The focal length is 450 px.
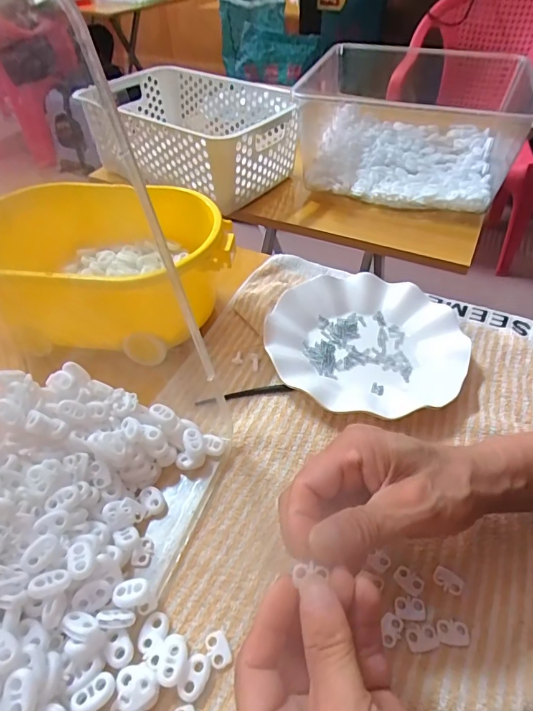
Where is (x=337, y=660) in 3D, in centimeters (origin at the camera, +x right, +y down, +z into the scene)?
(3.0, 13.0, 19.2)

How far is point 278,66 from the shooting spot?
1294mm

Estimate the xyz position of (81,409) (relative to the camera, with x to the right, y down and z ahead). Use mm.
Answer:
(-133, 39, 324)

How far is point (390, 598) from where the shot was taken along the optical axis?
0.283 m

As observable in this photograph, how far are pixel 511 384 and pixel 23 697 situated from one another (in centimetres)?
41.4

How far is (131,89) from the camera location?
75.2cm

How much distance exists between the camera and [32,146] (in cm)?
197.9

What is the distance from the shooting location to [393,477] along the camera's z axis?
247 mm

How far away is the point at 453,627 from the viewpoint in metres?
0.270

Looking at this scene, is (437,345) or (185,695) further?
(437,345)

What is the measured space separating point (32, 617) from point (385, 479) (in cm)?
21.1

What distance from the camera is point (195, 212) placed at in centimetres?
46.4

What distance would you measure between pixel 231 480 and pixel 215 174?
413 mm

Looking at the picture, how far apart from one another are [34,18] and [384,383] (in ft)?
6.920

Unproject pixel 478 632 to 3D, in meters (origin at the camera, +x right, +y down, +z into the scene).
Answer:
(0.127, 0.165, 0.270)

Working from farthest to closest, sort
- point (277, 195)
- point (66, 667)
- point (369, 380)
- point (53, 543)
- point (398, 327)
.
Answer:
point (277, 195), point (398, 327), point (369, 380), point (53, 543), point (66, 667)

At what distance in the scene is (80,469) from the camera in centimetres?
30.9

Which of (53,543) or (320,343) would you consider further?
(320,343)

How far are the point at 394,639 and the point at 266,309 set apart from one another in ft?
1.009

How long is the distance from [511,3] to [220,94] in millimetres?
1083

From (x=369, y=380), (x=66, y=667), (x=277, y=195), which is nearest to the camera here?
(x=66, y=667)

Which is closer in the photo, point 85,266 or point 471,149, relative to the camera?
point 85,266

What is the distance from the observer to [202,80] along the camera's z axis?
73.3 cm
